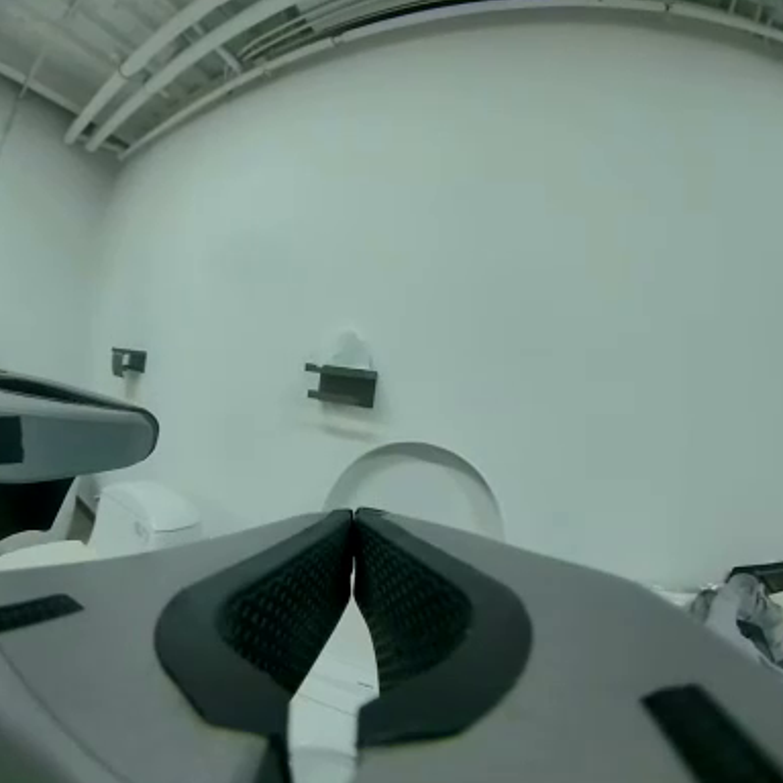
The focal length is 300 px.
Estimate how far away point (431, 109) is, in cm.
86.8
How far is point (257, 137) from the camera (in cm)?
120.1
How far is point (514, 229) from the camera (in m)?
0.717
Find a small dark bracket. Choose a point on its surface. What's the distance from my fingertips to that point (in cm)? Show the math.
Where the fingertips would meet: at (340, 496), depth ≈ 10.7 cm
Small dark bracket: at (349, 386), depth ≈ 80.2 cm
Forward = object depth - fingertip depth = 80.2 - 10.7 = 69.5 cm
Right of the fingertips ≈ -1.7 cm
Down from the fingertips ≈ 3.5 cm
Straight-line distance = sqrt(forward^2 + right^2 + down^2) = sqrt(69.5^2 + (-1.7)^2 + 3.5^2) = 69.6 cm
